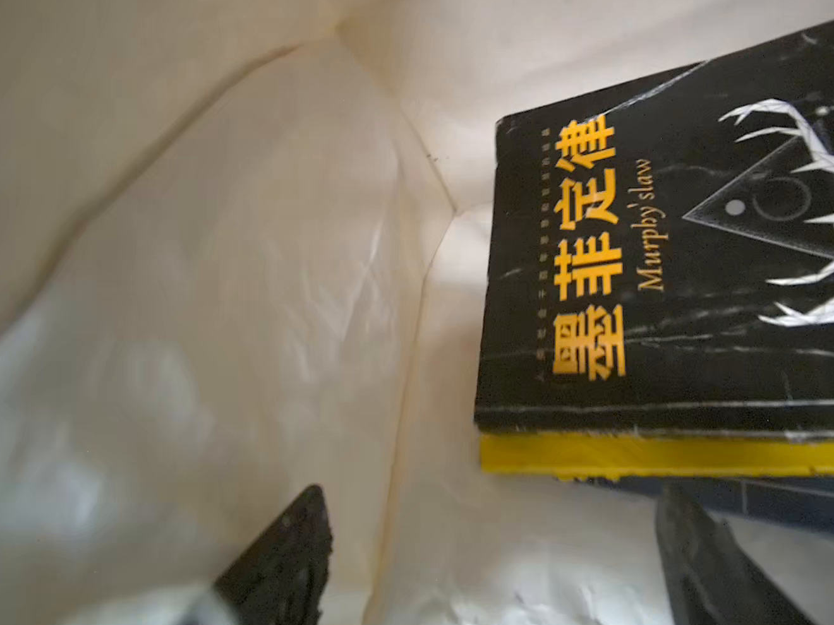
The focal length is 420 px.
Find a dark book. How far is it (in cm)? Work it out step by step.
Pixel: (778, 255)
Opposite edges: (770, 41), (770, 437)
Size in the image = 437 − 41 = 396 px
Real size ≈ 13.6 cm
Depth = focal length × real size ÷ size in the image = 420 × 13.6 ÷ 396 = 14.4 cm
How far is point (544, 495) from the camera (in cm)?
17.0
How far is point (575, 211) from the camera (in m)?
0.178
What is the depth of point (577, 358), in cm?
15.3
